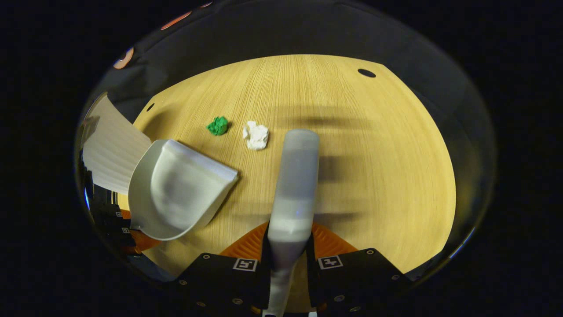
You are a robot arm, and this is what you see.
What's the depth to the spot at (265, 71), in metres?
The spot at (265, 71) sits about 0.298 m away.

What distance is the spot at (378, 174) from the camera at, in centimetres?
I'd estimate 16.7 cm.

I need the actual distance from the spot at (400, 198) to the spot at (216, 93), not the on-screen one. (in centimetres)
43.8 cm or so.

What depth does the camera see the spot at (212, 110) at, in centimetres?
Around 25.6 cm.

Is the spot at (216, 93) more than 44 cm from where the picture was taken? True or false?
false

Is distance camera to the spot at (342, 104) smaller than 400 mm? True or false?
true

